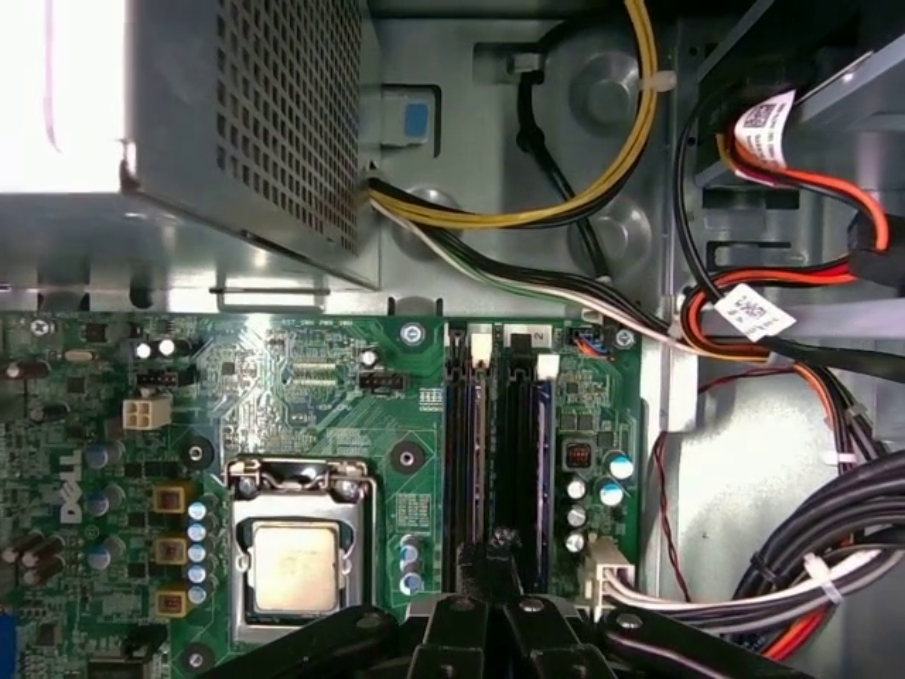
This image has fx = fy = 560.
Suppose the robot wants the green motherboard at (x=224, y=480) to leave its view as fast as possible. Should it rotate the camera right or left?
A: right
B: left

A

Relative to the square silver processor, is the camera's pointing error a leftward one?
A: no
B: yes

A

